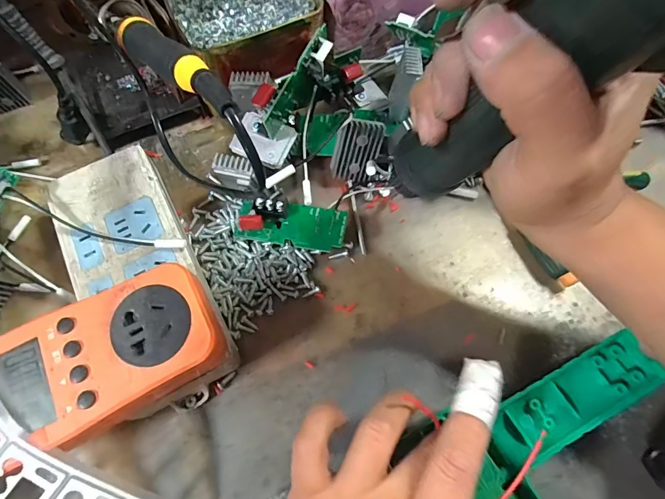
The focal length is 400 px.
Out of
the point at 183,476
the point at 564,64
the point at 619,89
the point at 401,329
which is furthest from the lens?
the point at 401,329

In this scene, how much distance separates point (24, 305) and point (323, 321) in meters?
0.212

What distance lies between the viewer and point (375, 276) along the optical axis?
292 millimetres

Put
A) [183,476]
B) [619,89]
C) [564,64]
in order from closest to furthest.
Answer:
[564,64]
[619,89]
[183,476]

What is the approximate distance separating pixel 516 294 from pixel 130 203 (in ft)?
0.906

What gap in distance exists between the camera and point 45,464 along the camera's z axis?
17.8 cm

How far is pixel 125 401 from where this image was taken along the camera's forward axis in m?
0.186

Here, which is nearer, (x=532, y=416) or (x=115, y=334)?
(x=115, y=334)

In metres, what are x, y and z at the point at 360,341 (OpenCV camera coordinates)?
(0.018, 0.062, 0.270)

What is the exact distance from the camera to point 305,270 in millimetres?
282

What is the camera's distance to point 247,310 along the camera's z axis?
10.61 inches

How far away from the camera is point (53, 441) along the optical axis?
0.178m

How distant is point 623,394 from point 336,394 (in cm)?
16.0

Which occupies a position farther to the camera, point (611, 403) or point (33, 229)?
point (33, 229)

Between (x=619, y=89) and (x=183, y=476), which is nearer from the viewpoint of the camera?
(x=619, y=89)

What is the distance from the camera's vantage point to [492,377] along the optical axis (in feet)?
0.638

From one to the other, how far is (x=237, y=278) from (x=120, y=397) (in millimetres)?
109

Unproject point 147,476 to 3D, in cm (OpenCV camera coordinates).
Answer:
(-11.0, 13.4, 22.8)

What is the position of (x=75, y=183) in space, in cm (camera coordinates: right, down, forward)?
(-18.4, -4.7, 27.0)

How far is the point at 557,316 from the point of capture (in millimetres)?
283

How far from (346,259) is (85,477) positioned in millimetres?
198

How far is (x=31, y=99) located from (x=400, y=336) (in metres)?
0.376

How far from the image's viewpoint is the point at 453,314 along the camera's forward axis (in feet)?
0.935
